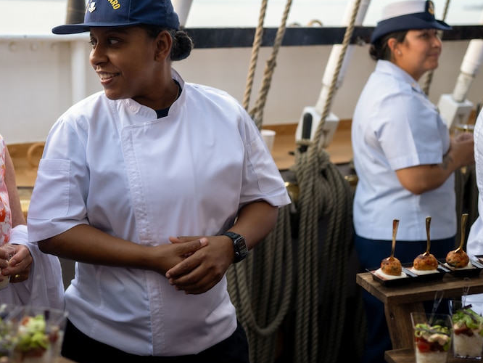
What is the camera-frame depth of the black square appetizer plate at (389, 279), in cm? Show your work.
Edges: (372, 276), (413, 278)
True span across the line of sight ≈ 9.0 cm
Span in pixels = √((413 − 372)² + (278 − 276)²) = 41 px
Focal length ≈ 690 px
Depth = focal length × true span / span in pixels = 690 × 9.0 / 41 = 151.5 cm
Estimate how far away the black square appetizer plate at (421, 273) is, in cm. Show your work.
Edges: (403, 270), (444, 273)
True span across the line of sight ≈ 9.1 cm
Span in pixels = √((444 − 403)² + (273 − 270)²) = 41 px
Depth = focal length × true span / span in pixels = 690 × 9.1 / 41 = 153.1 cm
